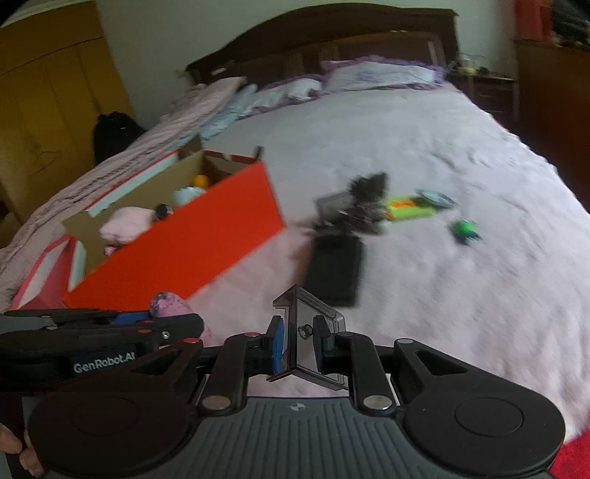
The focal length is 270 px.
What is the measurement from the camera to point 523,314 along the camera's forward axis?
0.210 m

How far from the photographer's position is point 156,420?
0.149ft

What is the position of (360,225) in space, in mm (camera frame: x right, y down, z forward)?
(87, -44, 382)

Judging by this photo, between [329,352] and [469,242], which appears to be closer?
[329,352]

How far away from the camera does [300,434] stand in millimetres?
47

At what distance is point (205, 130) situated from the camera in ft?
4.346

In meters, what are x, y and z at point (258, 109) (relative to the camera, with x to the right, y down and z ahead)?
(-0.243, -0.895, 1.487)

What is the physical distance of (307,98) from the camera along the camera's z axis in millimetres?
1359

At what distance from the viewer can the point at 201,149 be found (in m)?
0.534

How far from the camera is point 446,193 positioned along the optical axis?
399 mm

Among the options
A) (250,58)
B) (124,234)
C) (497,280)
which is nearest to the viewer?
(497,280)

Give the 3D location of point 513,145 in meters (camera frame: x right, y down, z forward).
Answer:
(0.544, -0.281, 0.493)

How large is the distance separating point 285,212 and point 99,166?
36.24 inches

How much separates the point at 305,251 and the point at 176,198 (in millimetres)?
244

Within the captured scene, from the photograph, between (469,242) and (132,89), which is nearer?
(469,242)

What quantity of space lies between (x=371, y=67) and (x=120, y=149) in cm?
226.3

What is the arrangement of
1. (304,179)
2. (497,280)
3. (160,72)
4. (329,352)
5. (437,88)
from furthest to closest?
(160,72) → (437,88) → (304,179) → (497,280) → (329,352)

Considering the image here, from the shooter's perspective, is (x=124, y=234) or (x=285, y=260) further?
(x=285, y=260)

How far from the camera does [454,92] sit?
1.006m

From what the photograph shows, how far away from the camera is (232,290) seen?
356 mm

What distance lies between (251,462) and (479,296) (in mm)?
292

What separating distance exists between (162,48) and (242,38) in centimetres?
85.7

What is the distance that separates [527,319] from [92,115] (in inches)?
120.55
